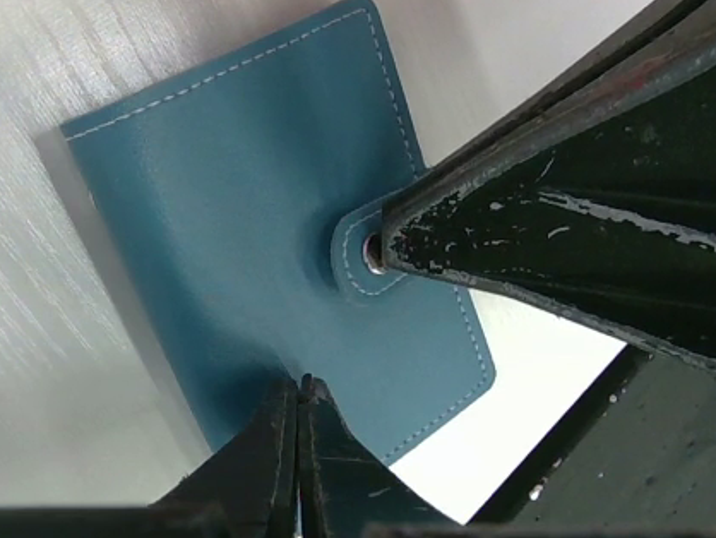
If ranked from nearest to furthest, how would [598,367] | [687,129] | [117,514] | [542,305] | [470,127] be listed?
[117,514], [687,129], [542,305], [470,127], [598,367]

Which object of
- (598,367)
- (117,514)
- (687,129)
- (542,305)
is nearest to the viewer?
(117,514)

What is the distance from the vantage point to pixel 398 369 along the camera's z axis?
178mm

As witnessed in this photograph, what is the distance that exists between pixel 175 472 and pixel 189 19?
10.0 cm

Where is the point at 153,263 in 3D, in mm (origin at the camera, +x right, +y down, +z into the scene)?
(-43, -1, 138)

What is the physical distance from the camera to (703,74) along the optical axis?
11.0cm

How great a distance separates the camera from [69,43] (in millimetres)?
128

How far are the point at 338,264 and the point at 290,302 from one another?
0.047 feet

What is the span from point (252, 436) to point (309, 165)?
2.86 inches

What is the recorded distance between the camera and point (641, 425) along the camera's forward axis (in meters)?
0.250

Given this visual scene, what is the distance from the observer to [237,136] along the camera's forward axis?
14.6cm

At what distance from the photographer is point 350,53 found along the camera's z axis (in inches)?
6.33

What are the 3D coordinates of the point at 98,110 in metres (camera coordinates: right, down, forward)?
(-0.052, -0.032, 0.131)

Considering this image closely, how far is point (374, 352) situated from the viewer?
0.567 ft

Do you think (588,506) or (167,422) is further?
(588,506)

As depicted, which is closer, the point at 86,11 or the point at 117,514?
the point at 117,514

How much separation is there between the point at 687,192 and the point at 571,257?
23mm

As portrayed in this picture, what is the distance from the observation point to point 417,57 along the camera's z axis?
0.179 m

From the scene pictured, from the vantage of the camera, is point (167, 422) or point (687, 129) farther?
point (167, 422)

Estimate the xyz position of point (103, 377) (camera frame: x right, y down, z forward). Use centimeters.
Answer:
(-5.4, 2.3, 13.7)

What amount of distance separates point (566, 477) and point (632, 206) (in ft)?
0.448

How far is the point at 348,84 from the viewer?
0.529 ft

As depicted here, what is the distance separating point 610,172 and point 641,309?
0.028m
